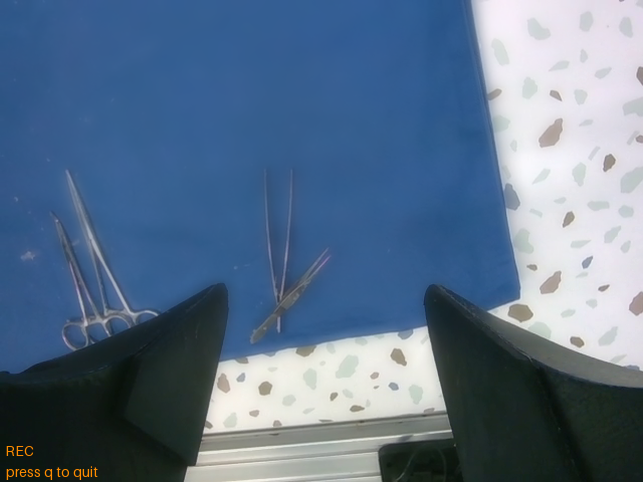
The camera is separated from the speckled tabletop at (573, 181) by 29.7 centimetres.
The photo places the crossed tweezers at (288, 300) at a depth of 32.2 centimetres.
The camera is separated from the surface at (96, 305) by 34.2 centimetres.
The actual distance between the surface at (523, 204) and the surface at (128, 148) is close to 30.8 centimetres.
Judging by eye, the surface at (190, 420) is 11.0 centimetres from the camera.
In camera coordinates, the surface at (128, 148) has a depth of 30.0 centimetres.
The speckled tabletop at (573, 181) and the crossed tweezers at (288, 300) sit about 23.9 centimetres from each other.
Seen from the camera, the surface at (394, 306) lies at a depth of 31.6 centimetres.
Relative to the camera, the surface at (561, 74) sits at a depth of 27.6 centimetres.
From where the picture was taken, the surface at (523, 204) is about 30.5 centimetres away.
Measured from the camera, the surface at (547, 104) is 28.2 centimetres away.
